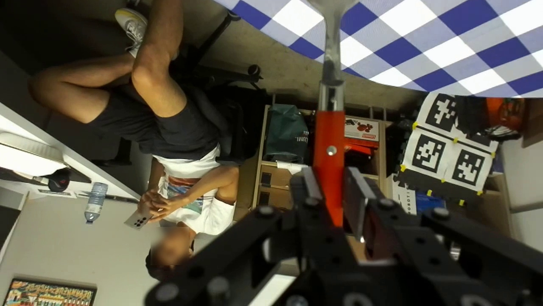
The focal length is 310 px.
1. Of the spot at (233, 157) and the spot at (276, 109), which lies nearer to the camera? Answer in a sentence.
Looking at the spot at (233, 157) and the spot at (276, 109), what sits nearer the lens is the spot at (233, 157).
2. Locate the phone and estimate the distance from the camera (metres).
(138, 218), 1.08 m
